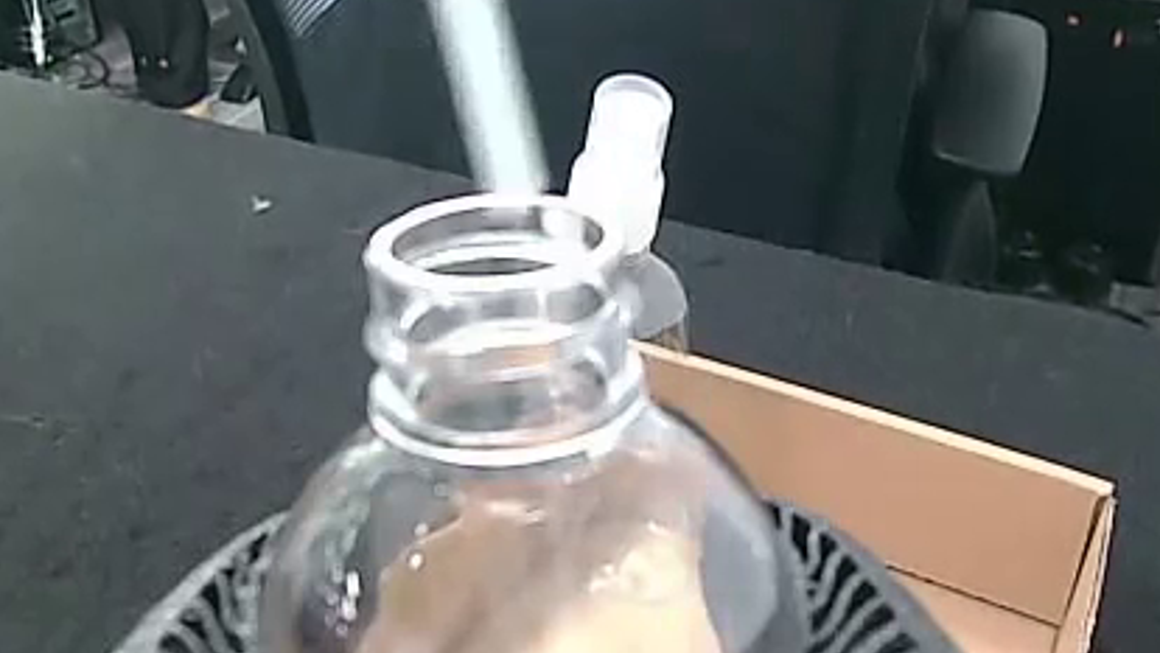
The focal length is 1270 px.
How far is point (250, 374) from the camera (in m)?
0.42
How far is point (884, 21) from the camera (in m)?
0.60
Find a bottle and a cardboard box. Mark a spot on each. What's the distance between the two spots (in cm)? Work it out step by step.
Bottle: pixel (533, 598), depth ≈ 10.1 cm
Cardboard box: pixel (993, 533), depth ≈ 33.2 cm
Difference across the image ≈ 11.3 cm
Depth difference = 33.2 - 10.1 = 23.1 cm
Straight-line distance = √(difference across the image² + depth difference²) = √(11.3² + 23.1²) = 25.7 cm
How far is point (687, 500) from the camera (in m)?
0.11
